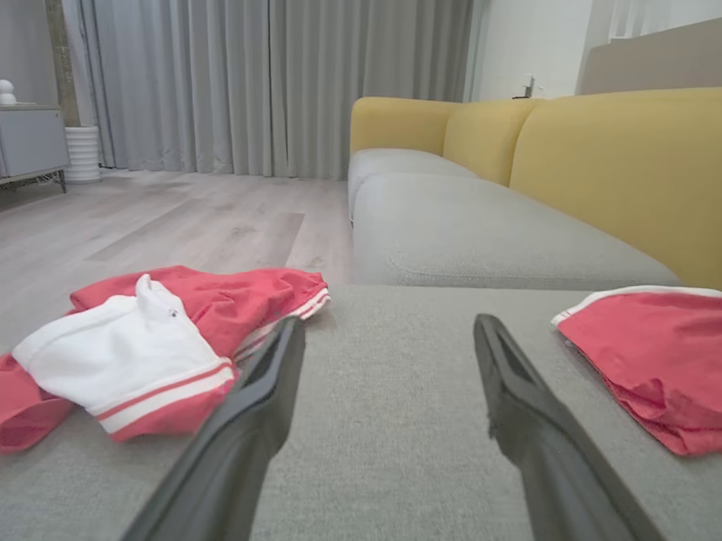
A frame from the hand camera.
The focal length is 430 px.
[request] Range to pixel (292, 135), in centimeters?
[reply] Maybe 372.4 cm.
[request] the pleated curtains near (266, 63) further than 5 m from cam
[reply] No
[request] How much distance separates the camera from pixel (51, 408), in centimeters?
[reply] Its depth is about 26.2 cm.
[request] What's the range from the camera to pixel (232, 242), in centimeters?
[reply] It's 193.2 cm away.
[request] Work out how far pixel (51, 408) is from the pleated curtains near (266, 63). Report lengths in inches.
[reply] Close to 147.8 in.
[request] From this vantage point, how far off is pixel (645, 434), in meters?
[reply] Pixel (645, 434) sits about 0.261 m away.
